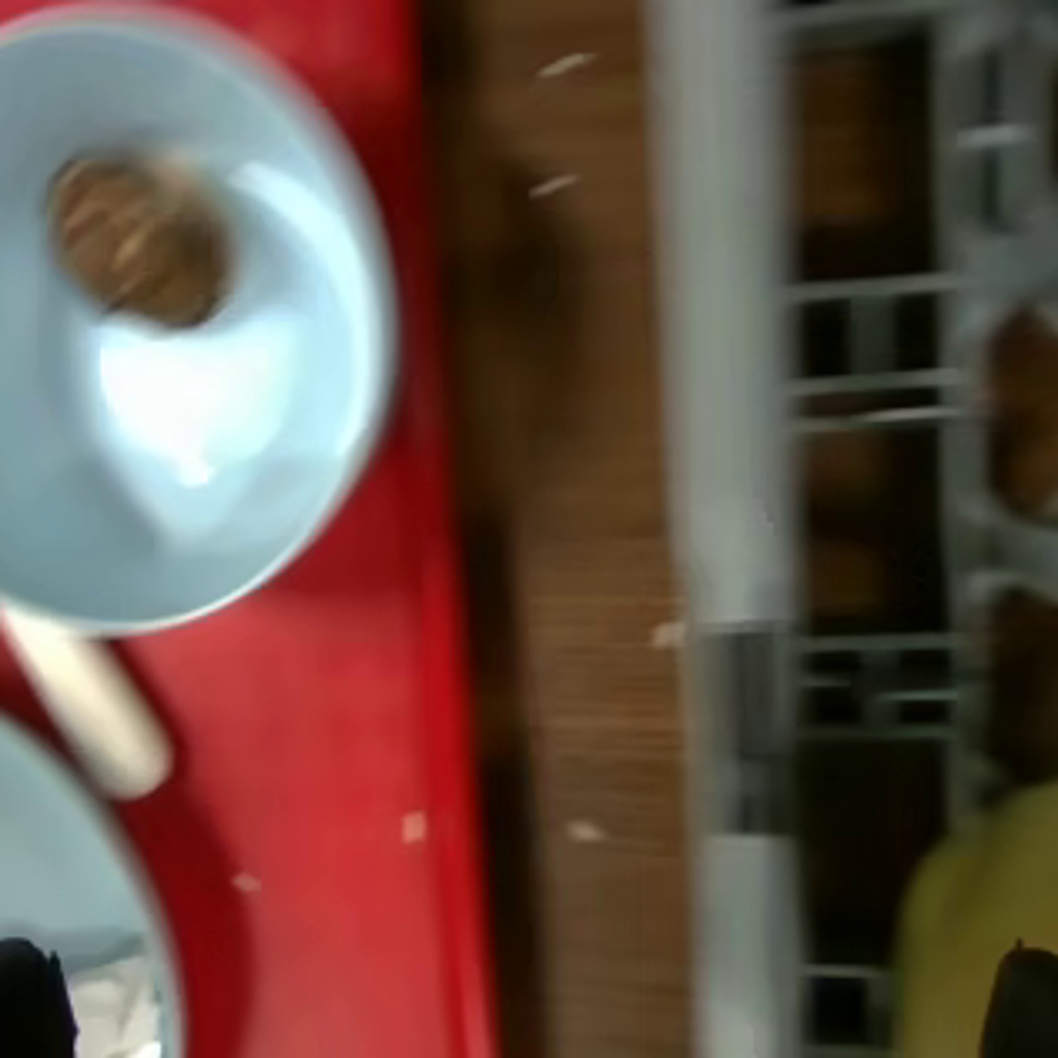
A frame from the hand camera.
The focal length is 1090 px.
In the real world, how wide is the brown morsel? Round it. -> Approx. 3 centimetres.
